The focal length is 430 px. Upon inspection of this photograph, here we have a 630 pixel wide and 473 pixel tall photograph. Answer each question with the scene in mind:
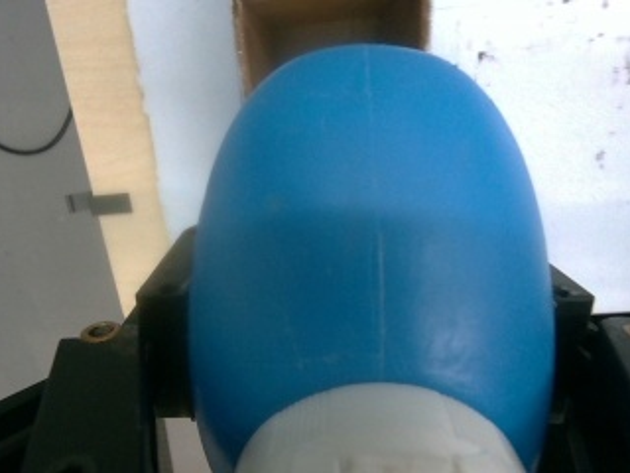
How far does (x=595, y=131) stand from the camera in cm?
39.0

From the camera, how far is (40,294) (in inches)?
48.36

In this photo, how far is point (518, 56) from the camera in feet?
1.221

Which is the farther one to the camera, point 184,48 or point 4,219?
point 4,219

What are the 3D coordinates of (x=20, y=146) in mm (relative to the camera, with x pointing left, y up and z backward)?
(775, 236, -1089)

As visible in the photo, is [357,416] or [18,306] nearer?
[357,416]

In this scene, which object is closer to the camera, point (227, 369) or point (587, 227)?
point (227, 369)

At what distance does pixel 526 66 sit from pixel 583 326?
0.363m

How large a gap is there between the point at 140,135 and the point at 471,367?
0.422m

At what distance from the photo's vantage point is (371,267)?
0.065m

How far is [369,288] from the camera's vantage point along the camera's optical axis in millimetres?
65

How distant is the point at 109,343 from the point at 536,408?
0.070 m

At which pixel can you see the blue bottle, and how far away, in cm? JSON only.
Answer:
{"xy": [369, 245], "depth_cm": 6.6}

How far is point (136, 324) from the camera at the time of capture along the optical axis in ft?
0.248

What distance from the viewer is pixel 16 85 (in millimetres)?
1042

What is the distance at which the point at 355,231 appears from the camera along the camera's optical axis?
6.7 centimetres

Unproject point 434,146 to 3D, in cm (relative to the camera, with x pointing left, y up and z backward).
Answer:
(-2.0, 1.5, -7.2)

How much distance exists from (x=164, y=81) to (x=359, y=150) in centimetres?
38.2
